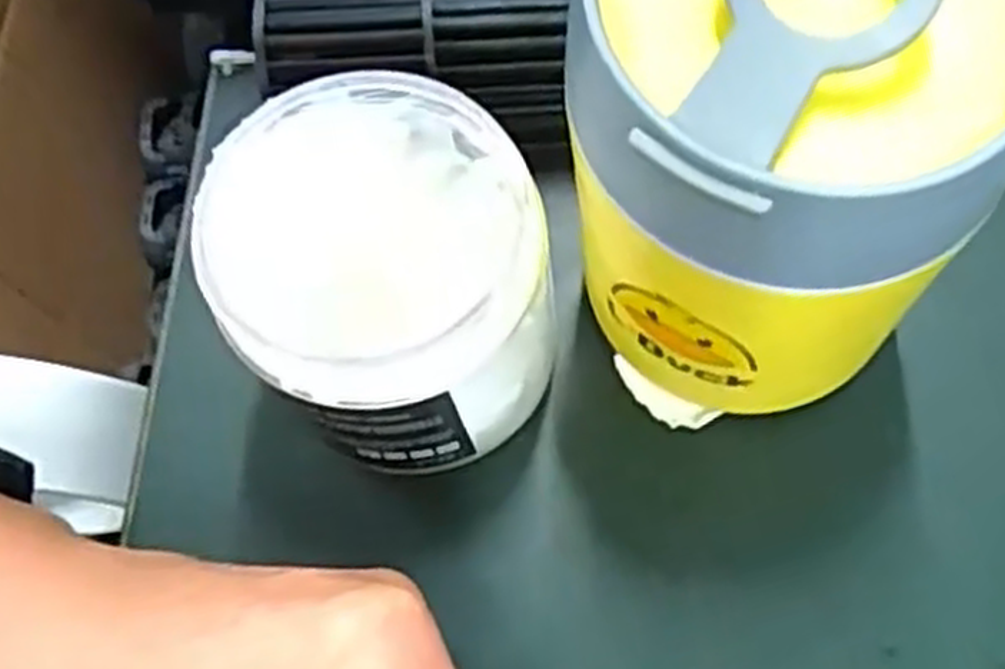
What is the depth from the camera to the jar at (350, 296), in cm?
25.8
